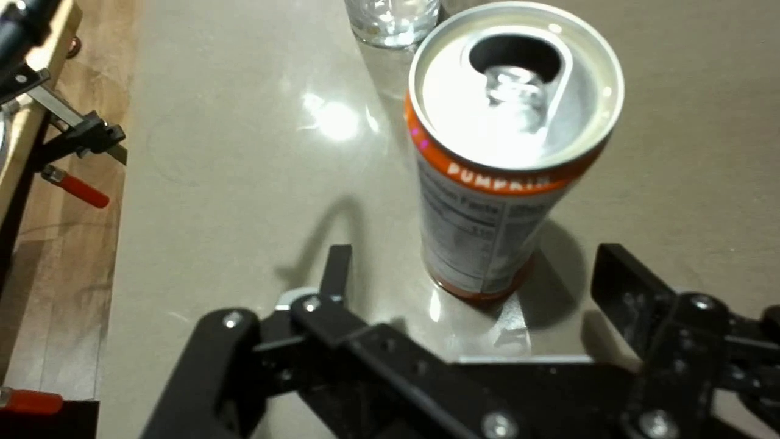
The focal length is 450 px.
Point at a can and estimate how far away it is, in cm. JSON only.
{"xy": [481, 226], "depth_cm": 13.6}
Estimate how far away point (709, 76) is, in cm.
26.4
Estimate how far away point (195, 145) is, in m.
0.281
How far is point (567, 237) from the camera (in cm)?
23.4
